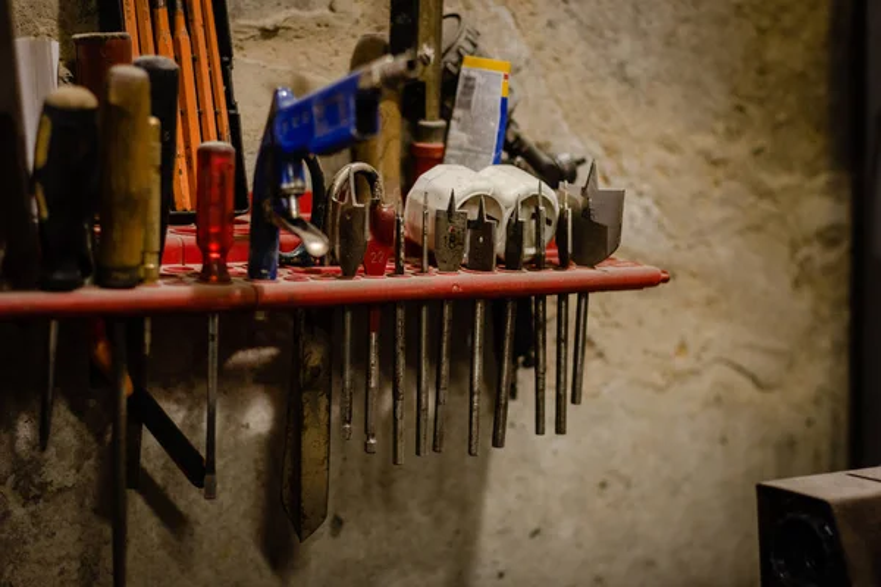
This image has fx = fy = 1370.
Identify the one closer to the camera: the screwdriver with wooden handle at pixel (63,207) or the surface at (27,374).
the screwdriver with wooden handle at pixel (63,207)
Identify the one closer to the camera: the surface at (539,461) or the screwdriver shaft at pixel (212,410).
the screwdriver shaft at pixel (212,410)
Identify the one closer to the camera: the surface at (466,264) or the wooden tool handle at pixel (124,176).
the wooden tool handle at pixel (124,176)
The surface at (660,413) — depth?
roughly 113.8 centimetres
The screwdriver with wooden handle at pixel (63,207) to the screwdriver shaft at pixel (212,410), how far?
roughly 15.5 centimetres
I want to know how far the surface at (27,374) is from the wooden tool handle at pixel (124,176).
roughly 19.1 centimetres
